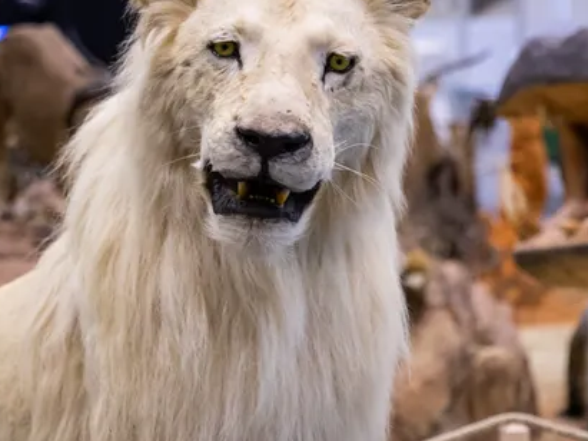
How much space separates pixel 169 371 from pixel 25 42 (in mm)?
6021

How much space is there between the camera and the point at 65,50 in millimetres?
8368

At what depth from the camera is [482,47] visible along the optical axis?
1673cm

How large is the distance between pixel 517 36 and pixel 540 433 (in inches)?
389

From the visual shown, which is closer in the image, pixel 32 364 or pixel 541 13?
pixel 32 364

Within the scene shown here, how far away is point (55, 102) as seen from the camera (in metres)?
8.22

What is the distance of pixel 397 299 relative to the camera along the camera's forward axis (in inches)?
105

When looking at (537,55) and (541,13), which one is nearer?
(537,55)

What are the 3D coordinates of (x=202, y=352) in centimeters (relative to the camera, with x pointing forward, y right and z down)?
(247, -14, 20)

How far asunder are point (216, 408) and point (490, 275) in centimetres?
735

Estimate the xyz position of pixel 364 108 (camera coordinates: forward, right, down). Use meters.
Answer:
(2.49, 0.10, -0.17)

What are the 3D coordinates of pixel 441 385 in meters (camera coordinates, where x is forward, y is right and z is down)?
(6.06, 0.53, 0.60)

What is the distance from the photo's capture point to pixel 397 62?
255 centimetres

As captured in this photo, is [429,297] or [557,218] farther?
[429,297]

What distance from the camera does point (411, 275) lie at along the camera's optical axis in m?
6.26

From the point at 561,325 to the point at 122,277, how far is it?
25.2 feet

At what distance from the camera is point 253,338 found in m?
2.47

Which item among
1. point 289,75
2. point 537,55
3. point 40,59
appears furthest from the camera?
point 40,59

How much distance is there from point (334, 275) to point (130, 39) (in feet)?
1.67

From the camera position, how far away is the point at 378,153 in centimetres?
257

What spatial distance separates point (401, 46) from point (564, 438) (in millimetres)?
4544

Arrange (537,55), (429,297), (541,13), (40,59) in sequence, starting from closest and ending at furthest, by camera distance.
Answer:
(537,55), (429,297), (40,59), (541,13)

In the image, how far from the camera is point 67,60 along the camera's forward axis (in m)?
8.32
